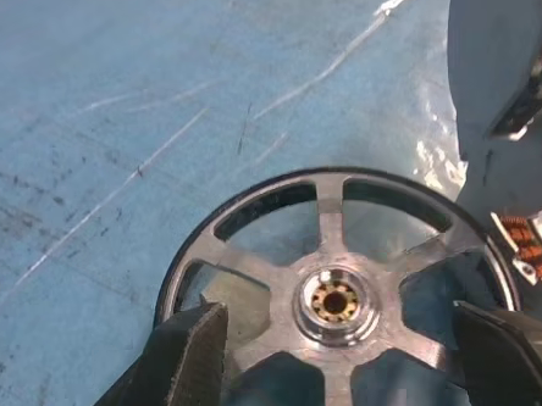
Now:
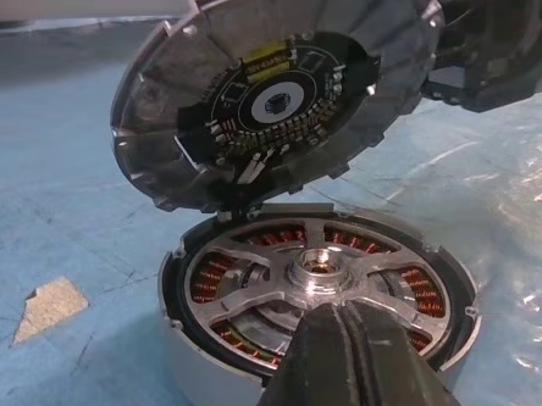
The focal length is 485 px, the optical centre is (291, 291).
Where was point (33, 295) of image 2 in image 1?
hidden
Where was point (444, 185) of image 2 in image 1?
out of view
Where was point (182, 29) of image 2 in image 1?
moved
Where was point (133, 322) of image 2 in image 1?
hidden
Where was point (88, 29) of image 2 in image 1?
out of view
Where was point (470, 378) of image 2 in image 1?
out of view
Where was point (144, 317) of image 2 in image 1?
hidden
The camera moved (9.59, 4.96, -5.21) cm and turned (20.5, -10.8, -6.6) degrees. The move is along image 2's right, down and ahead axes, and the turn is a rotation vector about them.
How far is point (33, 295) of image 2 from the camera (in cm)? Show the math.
In image 1: hidden, so can't triangulate
Depth ≈ 18.1 cm
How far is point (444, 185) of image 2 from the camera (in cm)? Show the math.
In image 1: out of view, so can't triangulate
Depth ≈ 28.5 cm
